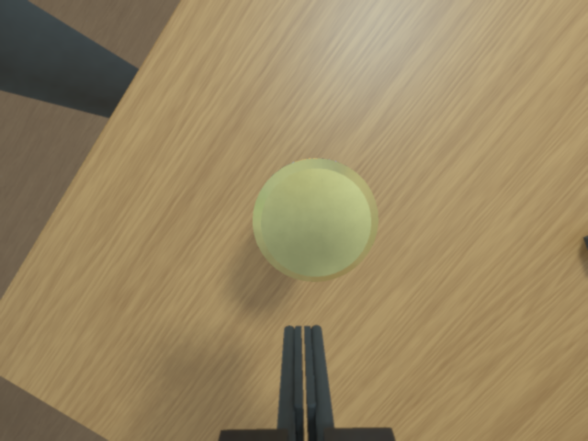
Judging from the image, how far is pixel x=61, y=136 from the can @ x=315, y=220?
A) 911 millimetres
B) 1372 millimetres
B)
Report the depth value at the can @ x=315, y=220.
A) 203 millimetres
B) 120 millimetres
B)
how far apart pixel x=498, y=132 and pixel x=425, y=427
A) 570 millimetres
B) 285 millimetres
B)
